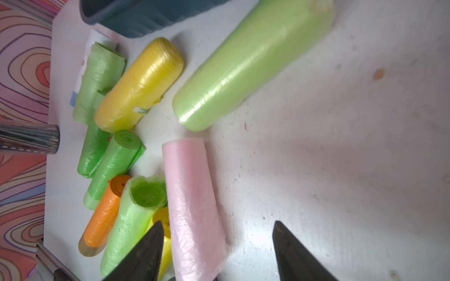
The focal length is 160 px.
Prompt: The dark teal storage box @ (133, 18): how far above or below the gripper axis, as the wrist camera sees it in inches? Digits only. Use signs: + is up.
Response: 5.1

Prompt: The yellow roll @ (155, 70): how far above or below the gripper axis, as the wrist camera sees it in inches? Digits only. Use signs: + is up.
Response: 2.8

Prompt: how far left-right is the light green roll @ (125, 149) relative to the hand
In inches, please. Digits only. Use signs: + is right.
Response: -5.5

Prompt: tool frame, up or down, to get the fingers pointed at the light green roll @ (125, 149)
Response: down

